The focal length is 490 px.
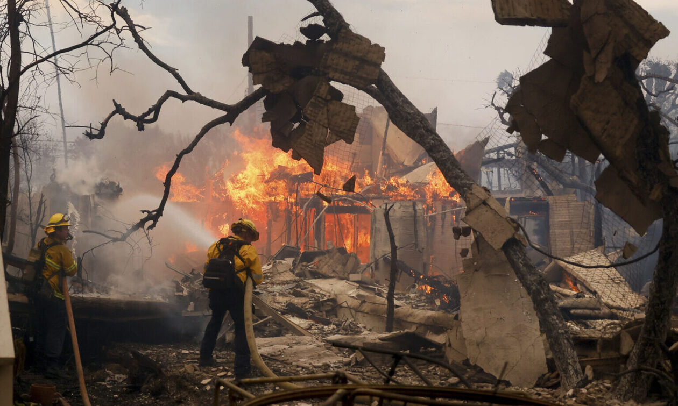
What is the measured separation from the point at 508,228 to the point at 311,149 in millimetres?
2106

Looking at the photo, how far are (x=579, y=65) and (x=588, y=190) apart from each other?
16056mm

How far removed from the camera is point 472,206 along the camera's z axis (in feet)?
16.0

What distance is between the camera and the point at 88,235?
651 inches

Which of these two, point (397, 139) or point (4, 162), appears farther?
point (397, 139)

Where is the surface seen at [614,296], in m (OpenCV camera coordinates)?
(6.29, 2.13, 11.10)

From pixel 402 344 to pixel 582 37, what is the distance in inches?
177

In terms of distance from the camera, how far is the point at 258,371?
21.5 ft

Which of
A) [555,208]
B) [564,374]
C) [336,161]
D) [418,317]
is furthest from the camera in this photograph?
[336,161]

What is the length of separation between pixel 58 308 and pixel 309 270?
8509 millimetres

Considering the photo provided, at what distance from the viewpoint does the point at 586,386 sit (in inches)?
174

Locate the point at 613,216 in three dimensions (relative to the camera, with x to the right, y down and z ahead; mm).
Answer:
(10568, 519, 18734)

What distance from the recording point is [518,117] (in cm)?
400

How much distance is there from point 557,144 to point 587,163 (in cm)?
1815

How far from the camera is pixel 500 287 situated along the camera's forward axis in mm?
5324

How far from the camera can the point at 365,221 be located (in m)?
23.7

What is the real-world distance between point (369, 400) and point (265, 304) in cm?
814

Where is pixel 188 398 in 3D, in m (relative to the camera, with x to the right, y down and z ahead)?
(-1.66, 2.14, 5.33)

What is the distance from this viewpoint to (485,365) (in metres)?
5.37

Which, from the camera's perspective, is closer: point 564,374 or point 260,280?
point 564,374

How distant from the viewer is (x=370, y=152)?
27.3 meters

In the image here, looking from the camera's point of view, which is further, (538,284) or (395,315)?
(395,315)

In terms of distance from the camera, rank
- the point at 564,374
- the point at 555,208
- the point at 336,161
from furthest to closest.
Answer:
1. the point at 336,161
2. the point at 555,208
3. the point at 564,374
